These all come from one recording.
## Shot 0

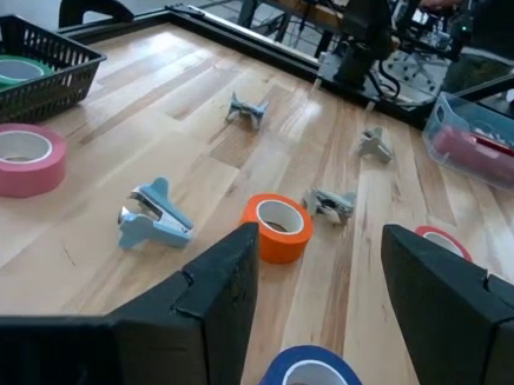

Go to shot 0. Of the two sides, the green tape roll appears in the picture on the left.
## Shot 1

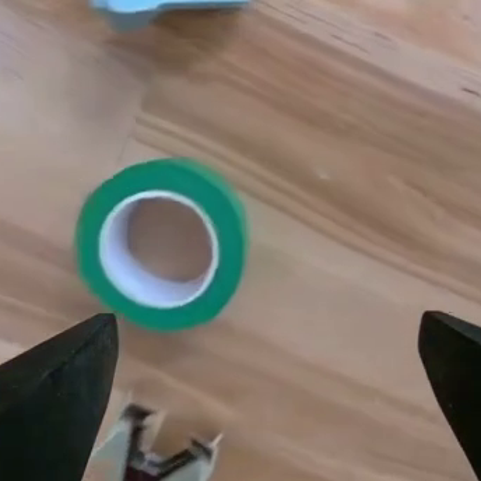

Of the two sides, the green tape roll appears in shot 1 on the left.
